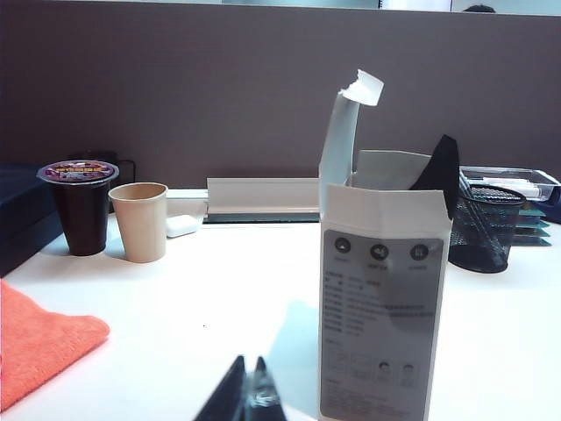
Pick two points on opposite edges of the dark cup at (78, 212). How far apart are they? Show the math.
True size: about 13.3 cm
Opposite edges: (78, 160), (78, 255)
Size in pixels = 255 - 160 = 95 px
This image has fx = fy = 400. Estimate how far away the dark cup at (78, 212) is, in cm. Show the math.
Distance = focal length * true size / size in pixels = 400 * 13.3 / 95 = 56.0 cm
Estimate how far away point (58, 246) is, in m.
0.583
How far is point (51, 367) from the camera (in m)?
0.341
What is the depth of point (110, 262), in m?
0.540
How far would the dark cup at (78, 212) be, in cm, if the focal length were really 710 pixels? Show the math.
Distance = focal length * true size / size in pixels = 710 * 13.3 / 95 = 99.4 cm
